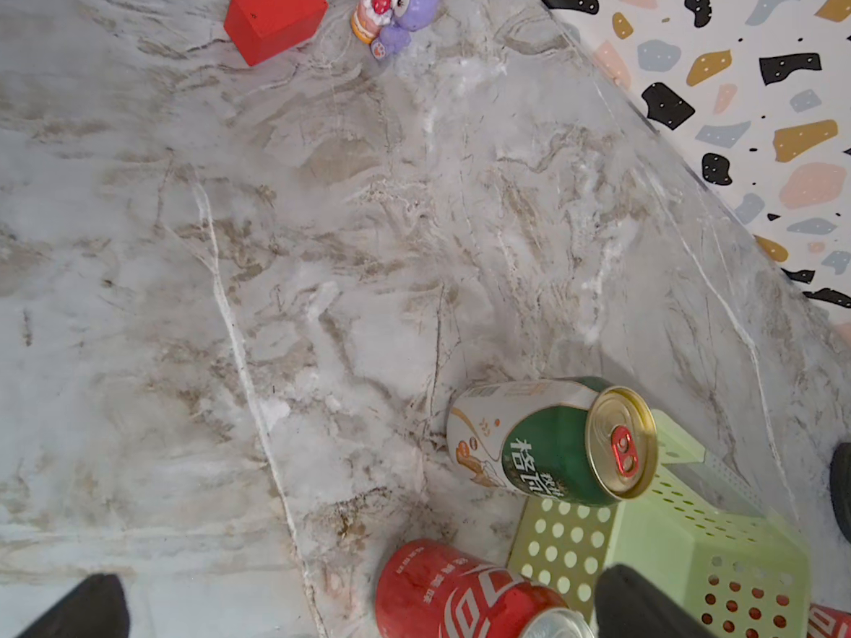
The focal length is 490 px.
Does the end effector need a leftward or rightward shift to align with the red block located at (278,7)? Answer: left
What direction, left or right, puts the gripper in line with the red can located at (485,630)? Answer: right
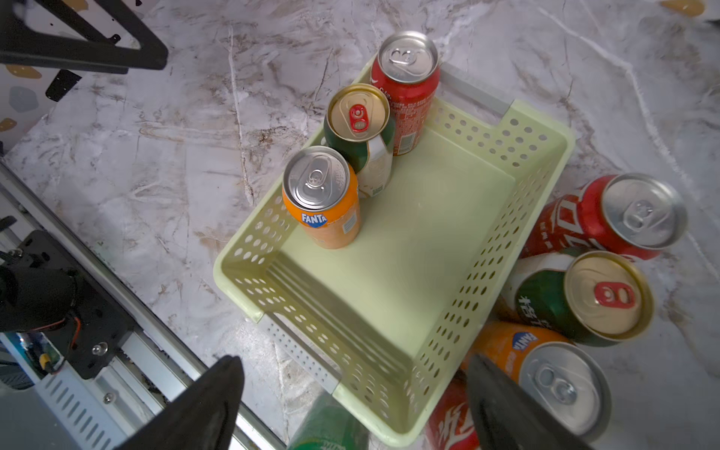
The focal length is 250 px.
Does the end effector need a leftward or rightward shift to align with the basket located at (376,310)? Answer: right
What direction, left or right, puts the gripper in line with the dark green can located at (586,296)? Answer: right
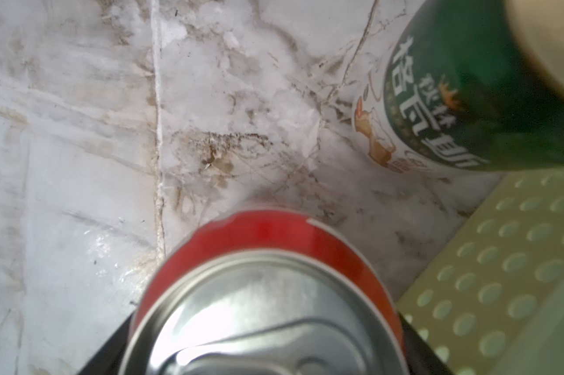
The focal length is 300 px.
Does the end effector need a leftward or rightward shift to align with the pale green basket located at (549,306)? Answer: right
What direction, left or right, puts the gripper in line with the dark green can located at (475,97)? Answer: right
